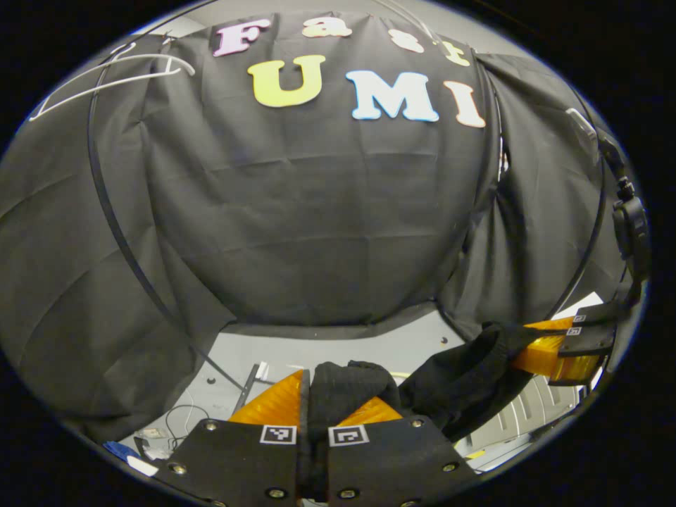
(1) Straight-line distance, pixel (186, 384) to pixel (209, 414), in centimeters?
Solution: 16.7
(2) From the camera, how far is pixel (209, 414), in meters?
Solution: 0.470
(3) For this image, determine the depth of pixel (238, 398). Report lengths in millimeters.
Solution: 567
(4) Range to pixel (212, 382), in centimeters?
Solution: 59.6
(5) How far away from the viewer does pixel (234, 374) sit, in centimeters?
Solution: 64.1
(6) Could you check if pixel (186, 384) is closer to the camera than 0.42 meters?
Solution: No
